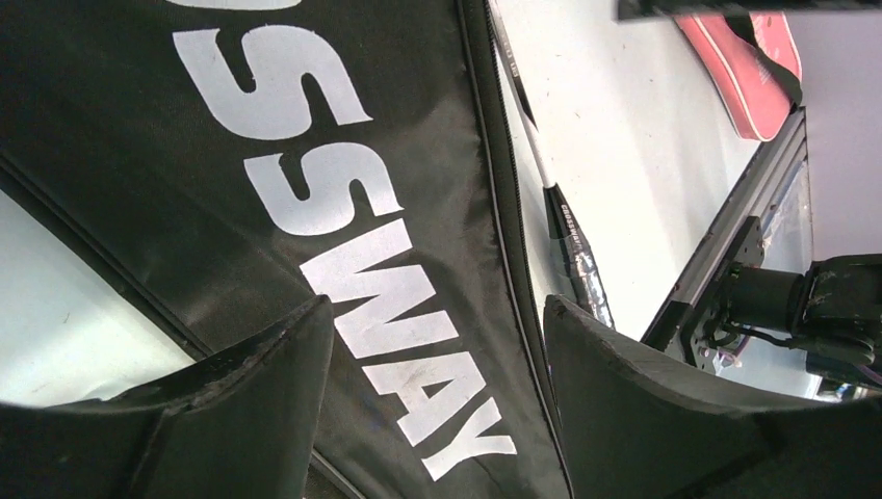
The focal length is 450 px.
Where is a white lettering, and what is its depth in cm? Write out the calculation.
Location: (264, 114)
Endpoints: (269, 26), (275, 139)
Span in the image = √((275 - 269)² + (139 - 26)²) = 113 px
Real span ≈ 3.7 cm
Depth = focal length × real span / span in the image = 450 × 3.7 / 113 = 14.7 cm
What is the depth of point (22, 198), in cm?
13.4
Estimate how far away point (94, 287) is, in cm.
14.9
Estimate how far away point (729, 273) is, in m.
0.478
